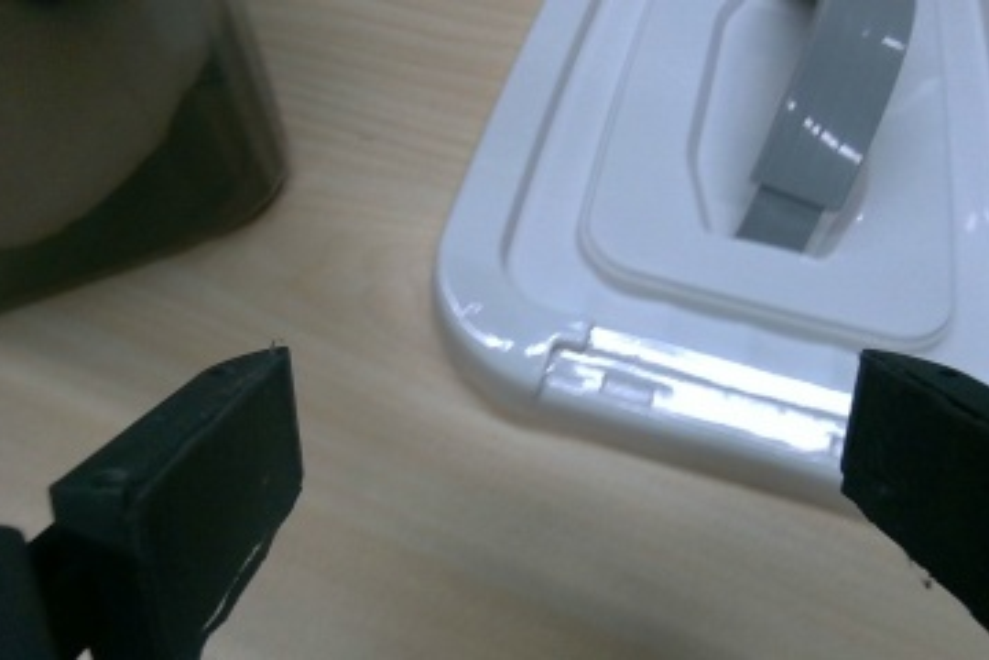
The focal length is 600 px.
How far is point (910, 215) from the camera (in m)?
0.18
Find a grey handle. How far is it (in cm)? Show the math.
Location: (833, 105)
Opposite edges: (784, 102), (873, 137)
Size in the image = √((873 − 784)² + (137 − 102)²) = 96 px
Actual size ≈ 2.3 cm
Distance from the camera = focal length × actual size / size in the image = 600 × 2.3 / 96 = 14.4 cm
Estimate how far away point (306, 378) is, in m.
0.15
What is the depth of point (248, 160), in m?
0.17
